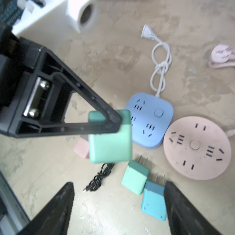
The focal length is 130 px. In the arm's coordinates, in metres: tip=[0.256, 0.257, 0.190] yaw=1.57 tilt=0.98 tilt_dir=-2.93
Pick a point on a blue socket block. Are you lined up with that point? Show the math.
Blue socket block: pixel (150, 122)
Where the gripper would land if lowered vertically: (145, 189)
Offset right in the picture ~ 0.023 m
Offset up in the picture ~ 0.110 m
Picture right, in the arm's axes = (cos(yaw), sin(yaw)) = (cos(1.57), sin(1.57)) = (0.001, 1.000)
Picture up, in the arm's axes = (-sin(yaw), cos(yaw)) = (-1.000, 0.001)
Move = offset right * picture right + offset up * picture up = 0.023 * (0.001, 1.000) + 0.110 * (-1.000, 0.001) = (-0.110, 0.023) m
Goal = tip + move = (0.256, 0.257) + (-0.110, 0.023) = (0.146, 0.280) m
Distance to move = sqrt((-0.110)**2 + 0.023**2) = 0.112 m
Lined up (within 0.02 m)? 0.112 >= 0.02, so no
